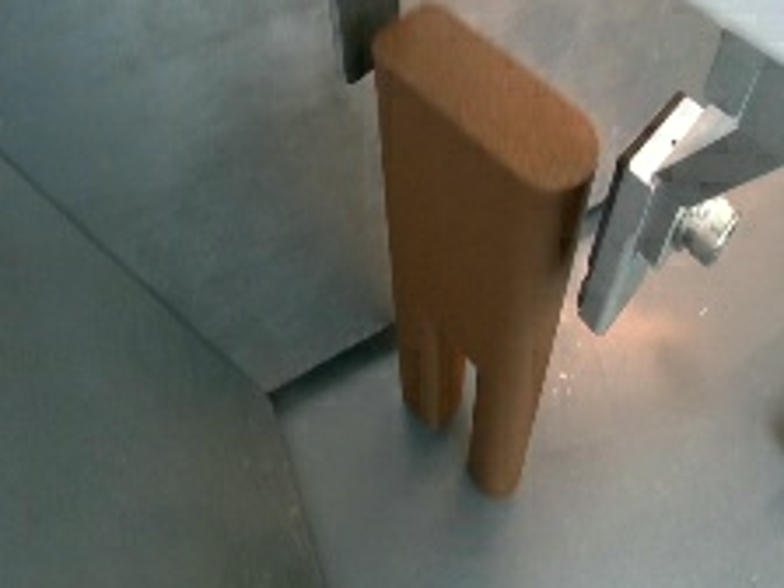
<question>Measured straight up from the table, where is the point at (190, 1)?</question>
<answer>It's 10.4cm up.</answer>
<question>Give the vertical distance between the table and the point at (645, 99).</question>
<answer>Its height is 3.3cm.</answer>
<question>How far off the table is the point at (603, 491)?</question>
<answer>It's 0.0cm up.</answer>
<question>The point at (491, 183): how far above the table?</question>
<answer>It's 14.3cm up.</answer>
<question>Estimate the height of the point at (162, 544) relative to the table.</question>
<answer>Its height is 5.7cm.</answer>
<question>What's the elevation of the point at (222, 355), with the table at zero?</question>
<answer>It's 2.7cm up.</answer>
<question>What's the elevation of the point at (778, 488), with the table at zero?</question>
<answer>Its height is 0.0cm.</answer>
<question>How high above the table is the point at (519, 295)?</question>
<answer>It's 11.8cm up.</answer>
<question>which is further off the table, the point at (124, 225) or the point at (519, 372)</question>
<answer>It's the point at (519, 372).</answer>
